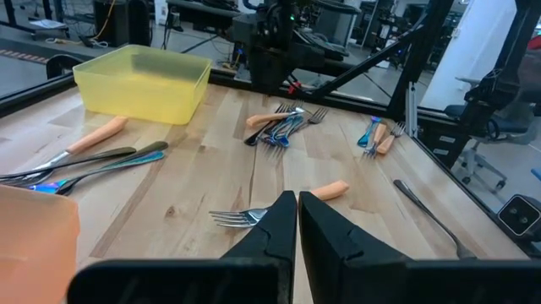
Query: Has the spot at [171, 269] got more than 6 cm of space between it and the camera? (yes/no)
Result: no
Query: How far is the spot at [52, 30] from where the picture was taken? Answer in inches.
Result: Maybe 143.8 in.
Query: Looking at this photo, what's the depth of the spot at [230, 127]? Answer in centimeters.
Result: It's about 50.9 cm away.
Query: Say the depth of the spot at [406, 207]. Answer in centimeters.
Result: Close to 39.4 cm.
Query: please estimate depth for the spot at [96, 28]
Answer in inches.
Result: The spot at [96, 28] sits about 149.9 in away.
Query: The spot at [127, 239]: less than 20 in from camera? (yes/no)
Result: yes
